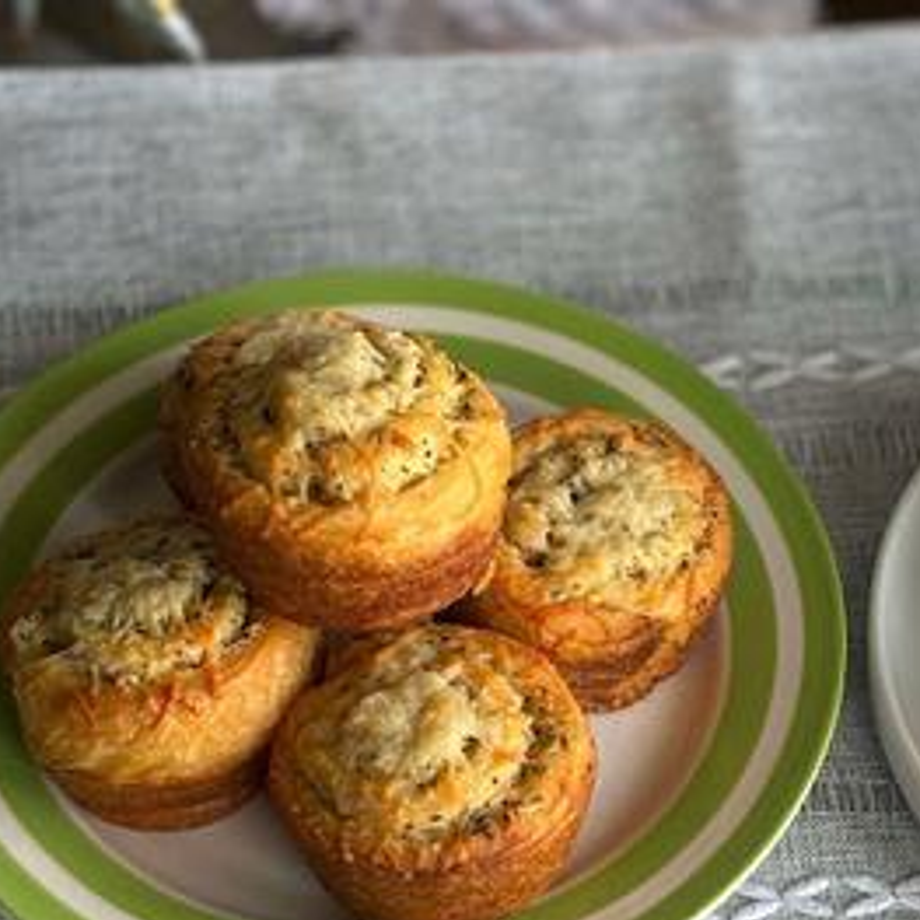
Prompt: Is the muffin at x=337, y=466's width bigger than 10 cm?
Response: no

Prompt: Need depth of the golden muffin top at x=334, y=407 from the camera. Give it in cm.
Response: 55.6 cm

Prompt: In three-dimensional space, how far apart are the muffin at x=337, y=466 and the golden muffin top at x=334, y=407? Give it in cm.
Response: 1.2 cm

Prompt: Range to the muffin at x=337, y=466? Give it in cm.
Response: 55.2 cm

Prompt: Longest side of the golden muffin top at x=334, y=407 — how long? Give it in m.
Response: 0.059 m

